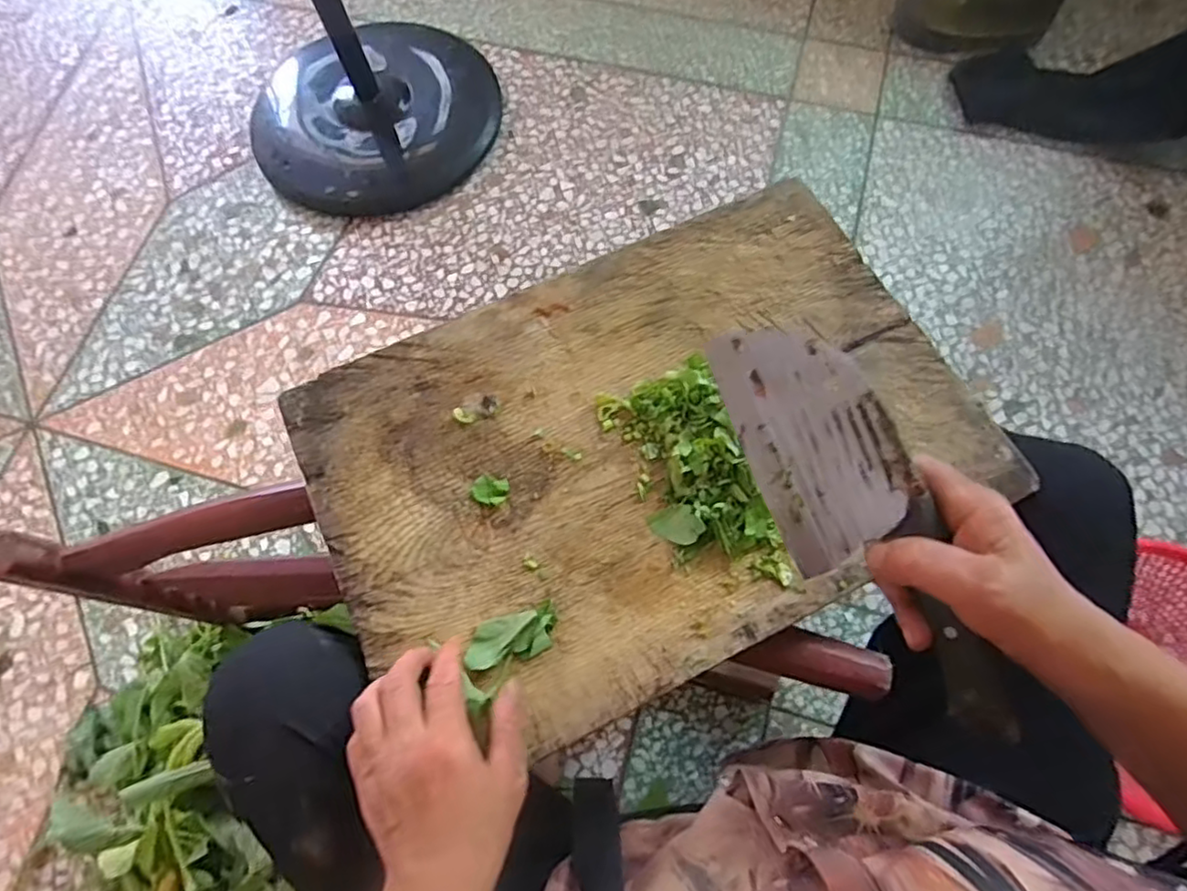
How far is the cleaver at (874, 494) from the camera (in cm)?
36.4
